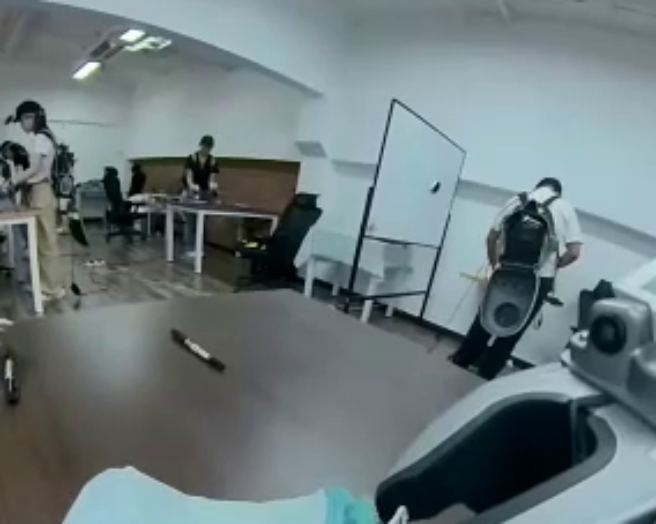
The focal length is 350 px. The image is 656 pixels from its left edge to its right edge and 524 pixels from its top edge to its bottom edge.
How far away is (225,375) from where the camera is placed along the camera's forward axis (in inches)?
17.26

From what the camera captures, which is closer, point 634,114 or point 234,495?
point 234,495

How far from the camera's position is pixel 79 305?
95.53 inches

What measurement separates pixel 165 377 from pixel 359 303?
8.642ft

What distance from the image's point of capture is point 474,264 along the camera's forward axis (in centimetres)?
274.2

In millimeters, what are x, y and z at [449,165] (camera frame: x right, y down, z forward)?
(890, -764, 2651)

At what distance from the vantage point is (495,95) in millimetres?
2670

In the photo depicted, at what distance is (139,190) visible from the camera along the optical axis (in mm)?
5025

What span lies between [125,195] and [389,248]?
4.140 m

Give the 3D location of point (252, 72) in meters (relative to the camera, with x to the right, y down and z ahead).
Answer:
(-0.883, -2.278, 4.216)

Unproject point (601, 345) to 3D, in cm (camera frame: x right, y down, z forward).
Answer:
(11.8, 2.8, 12.4)

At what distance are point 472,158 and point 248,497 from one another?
2.986 meters

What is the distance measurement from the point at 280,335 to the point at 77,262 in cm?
402.1

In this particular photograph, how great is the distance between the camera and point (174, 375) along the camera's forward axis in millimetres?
417

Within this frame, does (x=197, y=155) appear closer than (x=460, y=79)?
No

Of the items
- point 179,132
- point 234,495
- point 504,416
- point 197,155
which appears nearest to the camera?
point 504,416

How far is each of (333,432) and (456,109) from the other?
3.078 meters

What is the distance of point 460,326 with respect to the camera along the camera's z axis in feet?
9.125

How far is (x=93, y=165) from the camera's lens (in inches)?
191.19

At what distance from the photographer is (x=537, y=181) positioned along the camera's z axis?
246.9 centimetres

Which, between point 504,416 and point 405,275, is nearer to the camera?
point 504,416

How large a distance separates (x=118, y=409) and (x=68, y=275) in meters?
2.901

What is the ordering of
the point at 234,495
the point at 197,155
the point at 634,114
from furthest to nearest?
the point at 197,155 > the point at 634,114 > the point at 234,495
